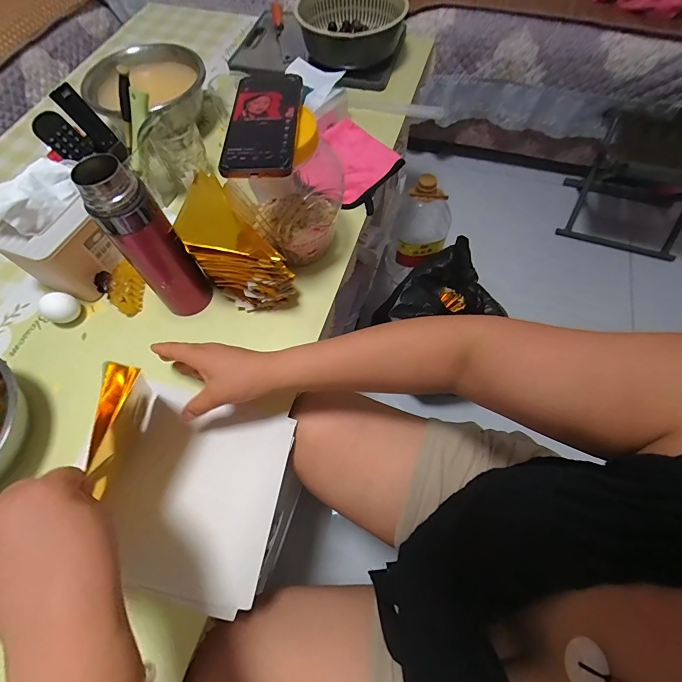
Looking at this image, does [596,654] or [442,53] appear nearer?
[596,654]

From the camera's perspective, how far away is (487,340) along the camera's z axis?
332 millimetres

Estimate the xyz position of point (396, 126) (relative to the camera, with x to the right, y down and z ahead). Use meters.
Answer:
(0.113, -0.436, 0.730)

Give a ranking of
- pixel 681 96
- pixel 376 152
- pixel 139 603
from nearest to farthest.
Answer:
pixel 139 603, pixel 376 152, pixel 681 96

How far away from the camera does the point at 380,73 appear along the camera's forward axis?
75.6cm

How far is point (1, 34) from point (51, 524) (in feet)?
5.179

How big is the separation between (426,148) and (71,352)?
135.2 cm

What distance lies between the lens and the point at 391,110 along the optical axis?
2.345ft

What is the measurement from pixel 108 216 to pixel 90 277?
19.5 centimetres

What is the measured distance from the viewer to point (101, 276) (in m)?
0.516

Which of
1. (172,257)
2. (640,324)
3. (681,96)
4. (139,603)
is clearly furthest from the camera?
(640,324)

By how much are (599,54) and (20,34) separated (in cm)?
164.2

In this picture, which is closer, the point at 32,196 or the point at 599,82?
the point at 32,196

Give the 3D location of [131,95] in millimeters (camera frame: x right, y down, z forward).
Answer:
(-301, -352, 516)

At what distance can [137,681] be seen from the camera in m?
0.212

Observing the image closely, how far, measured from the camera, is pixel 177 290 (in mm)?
474

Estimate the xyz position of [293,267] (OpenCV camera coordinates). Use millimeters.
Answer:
(-71, -111, 540)

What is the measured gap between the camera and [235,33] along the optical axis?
0.851 meters

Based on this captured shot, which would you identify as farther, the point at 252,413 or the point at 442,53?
the point at 442,53

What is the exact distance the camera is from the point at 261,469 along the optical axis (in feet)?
1.359

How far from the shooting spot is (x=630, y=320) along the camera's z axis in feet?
5.004

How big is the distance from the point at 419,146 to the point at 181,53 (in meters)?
0.937

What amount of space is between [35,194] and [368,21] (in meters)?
0.852
